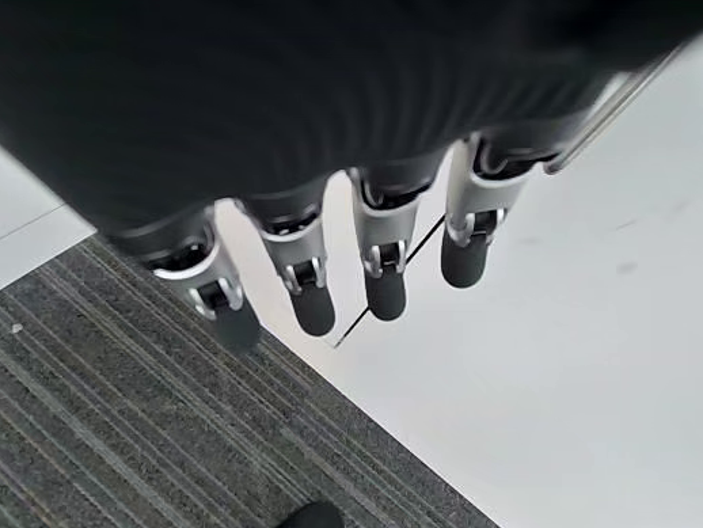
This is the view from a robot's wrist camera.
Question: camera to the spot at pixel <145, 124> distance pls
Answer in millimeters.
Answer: about 66 millimeters

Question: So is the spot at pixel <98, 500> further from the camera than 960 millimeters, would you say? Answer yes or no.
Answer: no

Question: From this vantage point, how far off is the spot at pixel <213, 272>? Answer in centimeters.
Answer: about 11.5 centimeters

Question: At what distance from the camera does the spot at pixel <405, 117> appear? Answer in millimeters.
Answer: about 75 millimeters

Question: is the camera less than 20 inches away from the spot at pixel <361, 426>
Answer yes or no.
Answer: no

